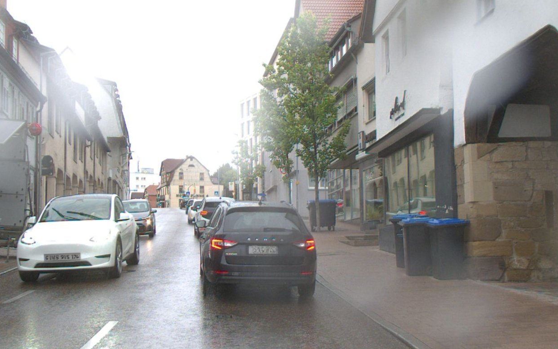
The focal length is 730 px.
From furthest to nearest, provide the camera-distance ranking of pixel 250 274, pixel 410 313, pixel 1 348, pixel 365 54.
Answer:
1. pixel 365 54
2. pixel 250 274
3. pixel 410 313
4. pixel 1 348

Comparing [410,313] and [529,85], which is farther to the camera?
[529,85]

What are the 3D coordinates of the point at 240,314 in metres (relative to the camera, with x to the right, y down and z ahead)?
(-0.56, 1.89, 10.29)

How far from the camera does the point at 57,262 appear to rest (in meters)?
13.6

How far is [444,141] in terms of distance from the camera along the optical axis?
14.9m

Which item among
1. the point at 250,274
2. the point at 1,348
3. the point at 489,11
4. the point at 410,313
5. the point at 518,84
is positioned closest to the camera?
the point at 1,348

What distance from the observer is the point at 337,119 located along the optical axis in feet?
117

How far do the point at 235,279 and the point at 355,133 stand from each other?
2231 centimetres

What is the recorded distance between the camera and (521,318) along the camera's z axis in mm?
9037

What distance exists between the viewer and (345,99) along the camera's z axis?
34.2m

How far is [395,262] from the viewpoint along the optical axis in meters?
16.2

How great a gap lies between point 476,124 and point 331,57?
23892 mm

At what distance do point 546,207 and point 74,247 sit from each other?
347 inches

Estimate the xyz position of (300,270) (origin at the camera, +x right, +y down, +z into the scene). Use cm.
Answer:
(31, 132, 1048)

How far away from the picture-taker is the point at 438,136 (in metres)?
15.1

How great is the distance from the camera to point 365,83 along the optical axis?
30.5 m

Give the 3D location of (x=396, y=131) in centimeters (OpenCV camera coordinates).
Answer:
(273, -96, 1725)

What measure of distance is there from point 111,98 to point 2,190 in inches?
2211

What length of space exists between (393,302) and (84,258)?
6097 mm

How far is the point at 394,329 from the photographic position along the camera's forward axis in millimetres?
8691

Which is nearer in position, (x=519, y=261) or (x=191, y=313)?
(x=191, y=313)

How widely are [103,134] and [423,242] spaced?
2461 inches

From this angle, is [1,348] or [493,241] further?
[493,241]
